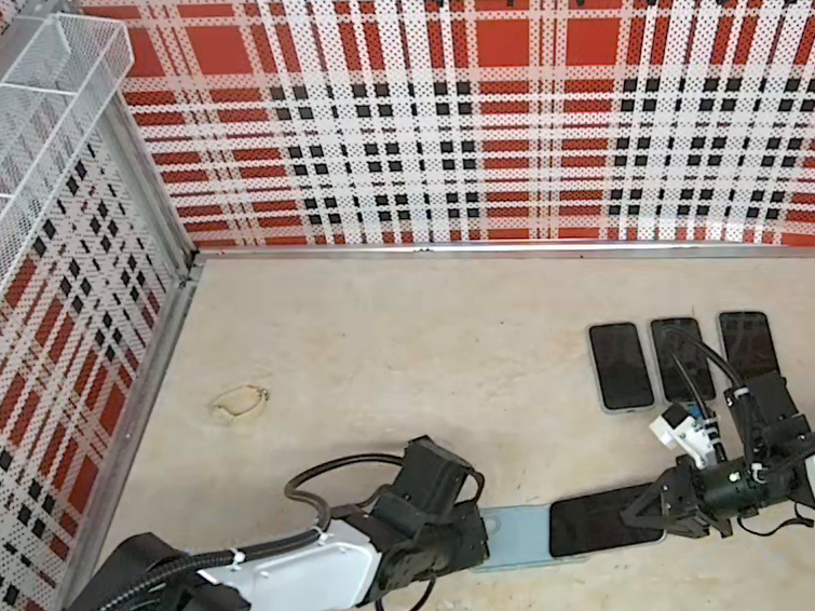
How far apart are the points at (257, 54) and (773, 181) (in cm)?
75.5
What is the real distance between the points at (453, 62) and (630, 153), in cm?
29.6
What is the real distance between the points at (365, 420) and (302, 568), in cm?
48.9
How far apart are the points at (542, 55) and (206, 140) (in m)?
0.488
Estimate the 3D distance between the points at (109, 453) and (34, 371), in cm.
19.5
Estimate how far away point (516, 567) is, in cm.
91.0
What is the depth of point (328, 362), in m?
1.115
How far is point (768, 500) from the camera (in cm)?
80.2
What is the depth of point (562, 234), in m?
1.282
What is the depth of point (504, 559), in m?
0.921
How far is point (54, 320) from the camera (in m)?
0.954
